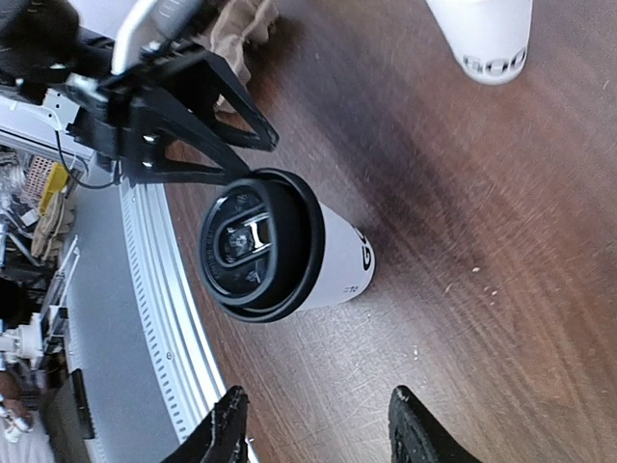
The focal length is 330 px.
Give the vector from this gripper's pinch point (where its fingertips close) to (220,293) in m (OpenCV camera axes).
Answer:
(-0.053, -0.019, 0.081)

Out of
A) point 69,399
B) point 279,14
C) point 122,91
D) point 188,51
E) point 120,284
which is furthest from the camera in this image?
point 69,399

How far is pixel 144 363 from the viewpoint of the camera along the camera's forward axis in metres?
0.41

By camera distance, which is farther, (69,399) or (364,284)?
(69,399)

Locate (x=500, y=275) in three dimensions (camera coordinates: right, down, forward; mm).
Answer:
(132, 33, 204)

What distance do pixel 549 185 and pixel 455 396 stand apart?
0.552 feet

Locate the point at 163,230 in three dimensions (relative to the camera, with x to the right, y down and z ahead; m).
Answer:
(-0.212, 0.001, 0.431)

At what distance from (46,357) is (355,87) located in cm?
108.6

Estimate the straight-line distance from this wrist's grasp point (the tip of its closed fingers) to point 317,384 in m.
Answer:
0.19

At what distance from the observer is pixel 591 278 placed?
16.6cm

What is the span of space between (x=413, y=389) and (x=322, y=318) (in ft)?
0.32

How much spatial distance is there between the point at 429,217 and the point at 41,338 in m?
1.10

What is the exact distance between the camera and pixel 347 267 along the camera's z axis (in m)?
0.20

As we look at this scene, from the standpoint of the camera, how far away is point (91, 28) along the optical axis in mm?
472

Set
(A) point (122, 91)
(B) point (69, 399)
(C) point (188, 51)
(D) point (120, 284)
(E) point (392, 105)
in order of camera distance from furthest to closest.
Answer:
(B) point (69, 399), (D) point (120, 284), (E) point (392, 105), (C) point (188, 51), (A) point (122, 91)

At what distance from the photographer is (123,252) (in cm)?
49.0

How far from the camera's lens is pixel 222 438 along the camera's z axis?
0.215 feet

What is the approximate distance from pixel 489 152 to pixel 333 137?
0.14 m

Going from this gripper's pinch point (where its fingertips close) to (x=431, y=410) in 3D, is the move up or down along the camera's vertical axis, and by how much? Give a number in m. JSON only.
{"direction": "down", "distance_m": 0.081}

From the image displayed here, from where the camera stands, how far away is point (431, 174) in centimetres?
24.6

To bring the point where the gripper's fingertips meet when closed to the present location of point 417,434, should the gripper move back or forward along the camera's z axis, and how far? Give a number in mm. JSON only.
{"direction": "back", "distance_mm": 28}

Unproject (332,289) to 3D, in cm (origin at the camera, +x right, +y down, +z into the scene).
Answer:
(1.1, 3.7, 19.5)

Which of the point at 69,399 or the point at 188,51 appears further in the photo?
the point at 69,399

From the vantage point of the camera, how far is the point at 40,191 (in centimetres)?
77.2

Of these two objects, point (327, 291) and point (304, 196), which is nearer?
point (304, 196)

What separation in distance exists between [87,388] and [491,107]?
0.83 meters

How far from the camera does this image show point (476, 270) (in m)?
0.21
